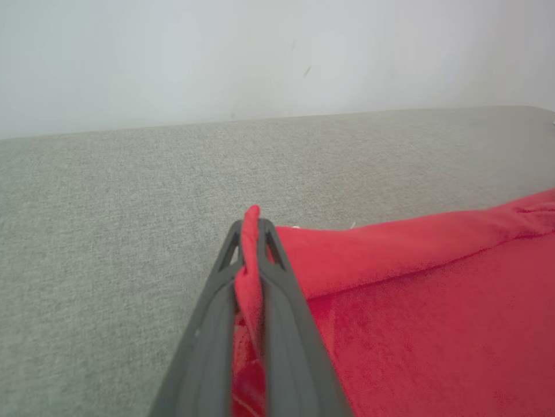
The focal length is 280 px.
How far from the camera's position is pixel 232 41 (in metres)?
0.396

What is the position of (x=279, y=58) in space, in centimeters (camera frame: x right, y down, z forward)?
(0.3, -23.0, 44.1)

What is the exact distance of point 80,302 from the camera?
122mm

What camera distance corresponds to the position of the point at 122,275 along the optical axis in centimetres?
13.6

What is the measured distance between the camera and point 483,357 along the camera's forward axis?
13.7 centimetres

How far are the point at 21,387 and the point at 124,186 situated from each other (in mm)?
127

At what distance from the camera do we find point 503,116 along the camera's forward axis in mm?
442

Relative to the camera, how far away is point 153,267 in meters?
0.142

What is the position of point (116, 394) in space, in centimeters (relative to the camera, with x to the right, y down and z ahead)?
(-6.3, 7.3, 10.0)

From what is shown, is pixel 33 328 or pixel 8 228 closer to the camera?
pixel 33 328

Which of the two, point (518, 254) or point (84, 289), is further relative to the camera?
point (518, 254)

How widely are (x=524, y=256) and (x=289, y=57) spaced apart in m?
0.391

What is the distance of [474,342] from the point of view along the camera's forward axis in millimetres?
142

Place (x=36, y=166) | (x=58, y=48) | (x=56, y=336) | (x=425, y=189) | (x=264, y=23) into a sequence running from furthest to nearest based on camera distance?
(x=264, y=23) → (x=58, y=48) → (x=425, y=189) → (x=36, y=166) → (x=56, y=336)

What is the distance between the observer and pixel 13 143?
222 millimetres

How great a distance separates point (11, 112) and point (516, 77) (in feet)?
3.211

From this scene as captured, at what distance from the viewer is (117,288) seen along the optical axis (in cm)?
13.1

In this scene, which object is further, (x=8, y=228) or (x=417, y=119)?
(x=417, y=119)

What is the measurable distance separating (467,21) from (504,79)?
228 mm

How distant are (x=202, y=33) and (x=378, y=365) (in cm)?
41.9

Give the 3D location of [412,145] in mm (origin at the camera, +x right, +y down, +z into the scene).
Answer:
(140, -66, 310)

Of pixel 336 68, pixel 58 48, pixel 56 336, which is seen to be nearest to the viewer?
pixel 56 336

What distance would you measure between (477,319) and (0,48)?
510 millimetres
